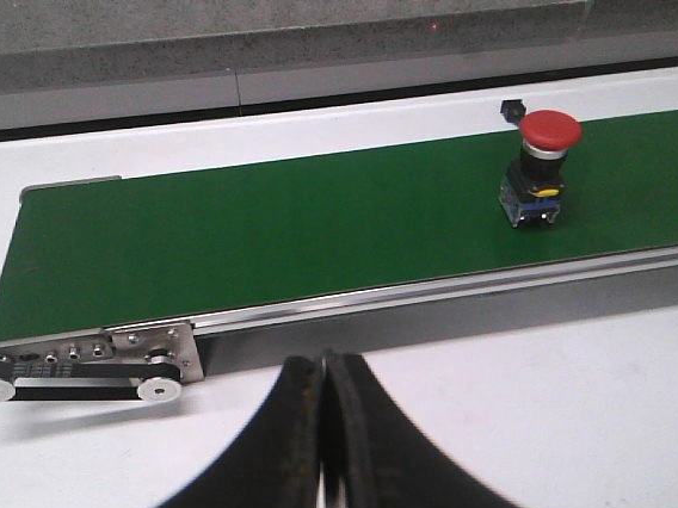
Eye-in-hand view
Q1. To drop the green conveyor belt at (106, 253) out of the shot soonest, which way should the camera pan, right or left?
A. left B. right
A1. B

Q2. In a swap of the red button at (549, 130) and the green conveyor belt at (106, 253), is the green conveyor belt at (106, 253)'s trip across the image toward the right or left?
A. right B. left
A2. A

